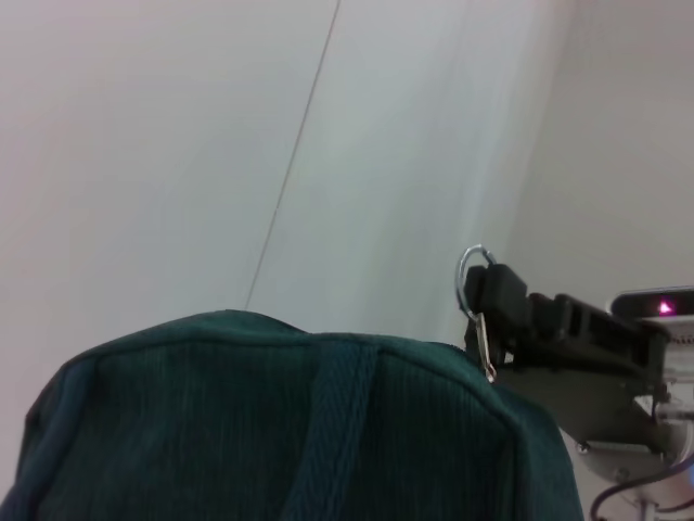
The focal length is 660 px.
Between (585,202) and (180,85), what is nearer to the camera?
(180,85)

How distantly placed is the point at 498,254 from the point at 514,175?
185mm

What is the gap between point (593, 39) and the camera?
1570mm

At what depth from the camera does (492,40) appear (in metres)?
1.105

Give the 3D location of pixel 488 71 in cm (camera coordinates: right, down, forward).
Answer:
(25.0, -32.6, 112.5)

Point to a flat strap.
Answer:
(337, 434)

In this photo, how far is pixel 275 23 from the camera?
606 millimetres

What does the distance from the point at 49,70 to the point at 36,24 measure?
2.7 cm

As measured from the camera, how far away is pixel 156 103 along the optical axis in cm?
50.1

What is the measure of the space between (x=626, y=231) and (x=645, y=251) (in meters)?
0.059

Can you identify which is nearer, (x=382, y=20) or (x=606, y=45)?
(x=382, y=20)

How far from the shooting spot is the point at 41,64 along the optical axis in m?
0.412

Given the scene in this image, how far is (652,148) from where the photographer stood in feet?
4.929

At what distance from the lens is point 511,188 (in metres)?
1.466

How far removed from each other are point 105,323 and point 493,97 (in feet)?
2.918

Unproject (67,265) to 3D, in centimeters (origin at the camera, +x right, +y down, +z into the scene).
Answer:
(-18.9, 0.1, 46.2)

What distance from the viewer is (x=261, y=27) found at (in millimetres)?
590

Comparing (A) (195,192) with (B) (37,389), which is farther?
(A) (195,192)
